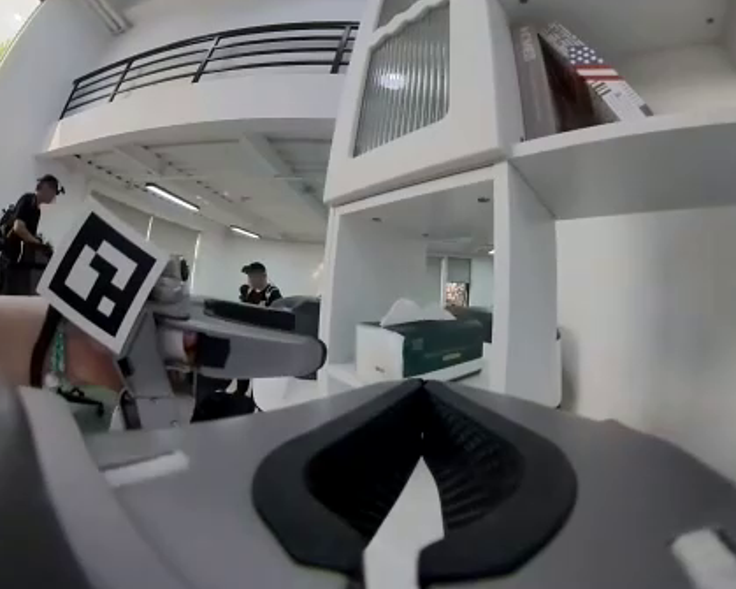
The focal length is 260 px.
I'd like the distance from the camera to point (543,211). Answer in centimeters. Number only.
28.2

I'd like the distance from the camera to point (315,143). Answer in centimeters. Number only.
256.6

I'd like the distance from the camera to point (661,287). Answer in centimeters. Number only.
50.5

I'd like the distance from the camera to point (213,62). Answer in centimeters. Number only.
212.9

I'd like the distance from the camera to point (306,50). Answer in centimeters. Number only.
196.7

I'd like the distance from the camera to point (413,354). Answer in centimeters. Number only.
28.4

